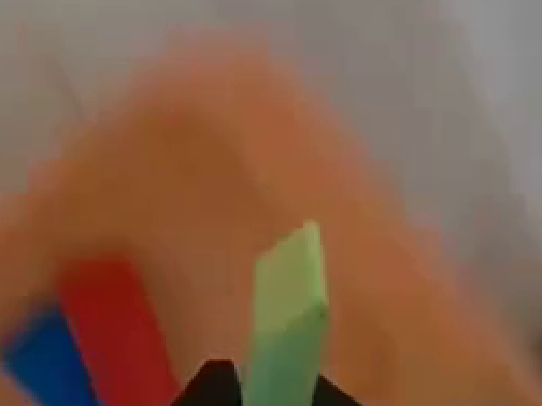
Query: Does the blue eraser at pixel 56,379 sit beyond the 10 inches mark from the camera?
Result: no
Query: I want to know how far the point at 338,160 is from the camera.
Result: 7.2 inches
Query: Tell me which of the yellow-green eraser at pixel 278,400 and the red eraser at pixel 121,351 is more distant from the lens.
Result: the red eraser
